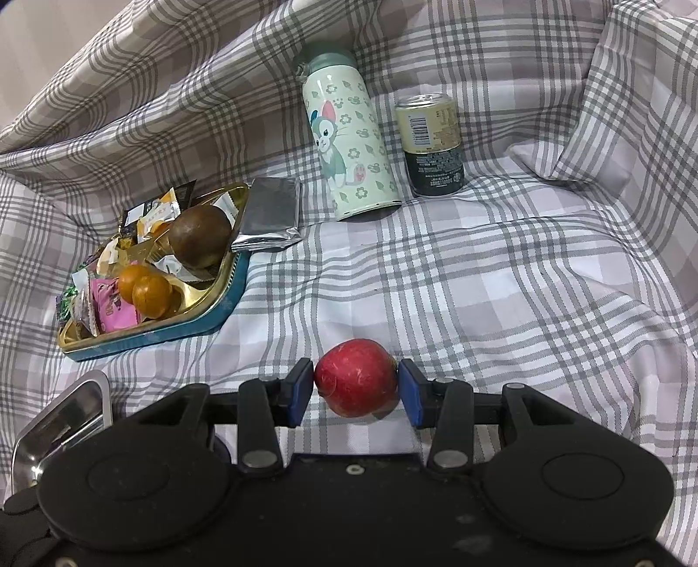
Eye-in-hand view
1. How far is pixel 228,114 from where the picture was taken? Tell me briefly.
Measured from the camera, pixel 228,114 is 33.4 centimetres away.
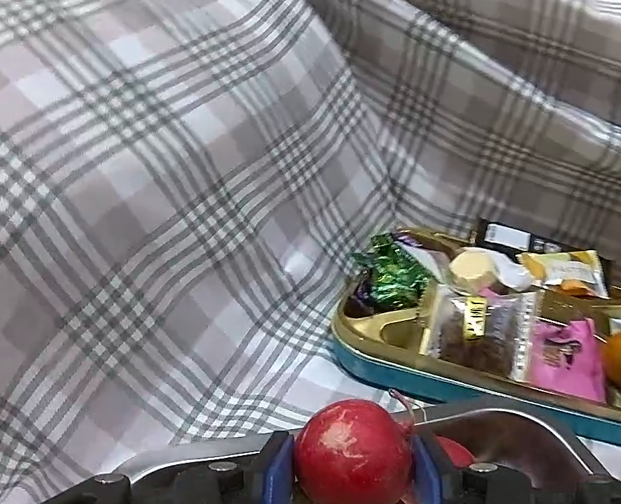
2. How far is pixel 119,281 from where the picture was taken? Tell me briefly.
Measured from the camera, pixel 119,281 is 27.7 centimetres away.
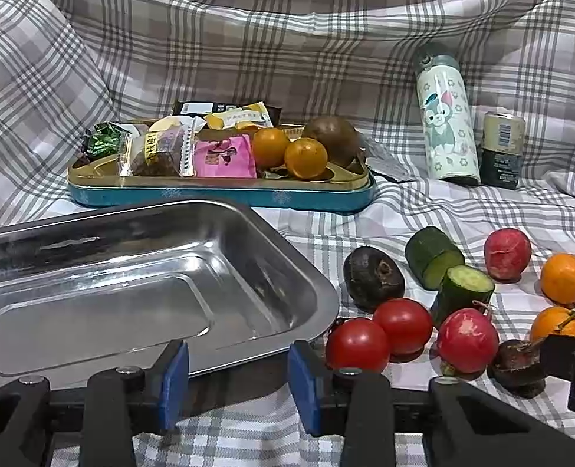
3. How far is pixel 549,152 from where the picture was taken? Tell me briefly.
Measured from the camera, pixel 549,152 is 51.4 centimetres away.
